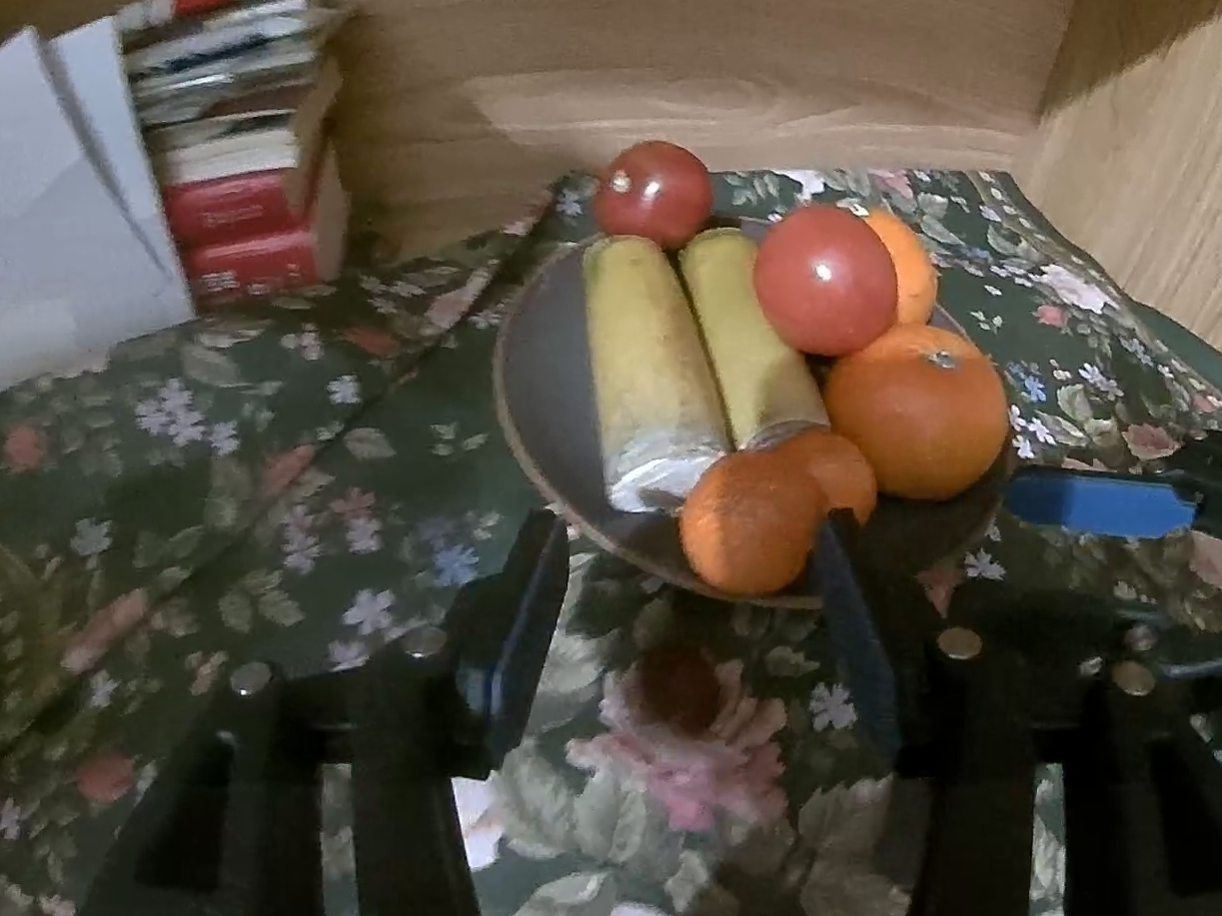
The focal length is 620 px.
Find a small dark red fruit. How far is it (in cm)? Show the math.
Position in the image: (651, 194)
Edge pixels: (600, 178), (710, 206)
Apparent size = √((710 - 600)² + (206 - 178)²) = 114 px
True size ≈ 4.7 cm
Distance from the camera = focal length · true size / apparent size = 620 · 4.7 / 114 = 25.6 cm
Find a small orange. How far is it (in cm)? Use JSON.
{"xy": [751, 514], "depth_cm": 13.9}
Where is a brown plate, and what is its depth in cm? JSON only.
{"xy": [541, 357], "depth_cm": 21.4}
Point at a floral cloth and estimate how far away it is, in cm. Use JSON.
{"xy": [291, 478], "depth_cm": 17.1}
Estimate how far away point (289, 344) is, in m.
0.187
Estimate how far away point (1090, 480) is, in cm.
14.7
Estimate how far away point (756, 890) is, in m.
0.108
